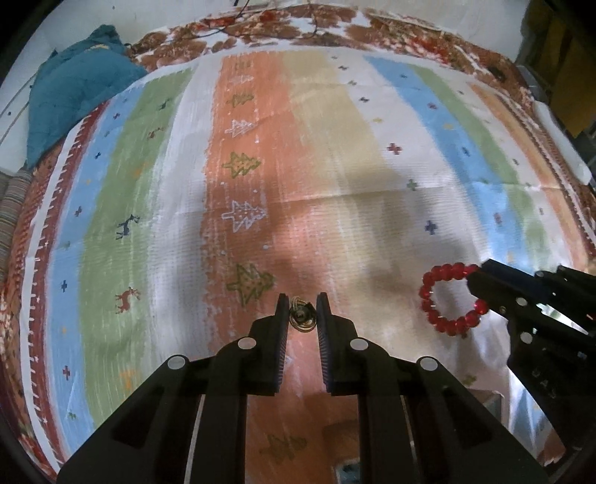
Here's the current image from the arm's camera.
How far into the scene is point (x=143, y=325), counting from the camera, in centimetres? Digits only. 16.7
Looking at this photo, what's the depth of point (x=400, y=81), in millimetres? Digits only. 339
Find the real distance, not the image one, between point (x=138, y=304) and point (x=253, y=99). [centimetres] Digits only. 30.6
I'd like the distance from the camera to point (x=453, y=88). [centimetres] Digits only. 37.3
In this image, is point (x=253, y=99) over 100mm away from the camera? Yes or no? yes
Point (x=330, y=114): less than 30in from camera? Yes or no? yes
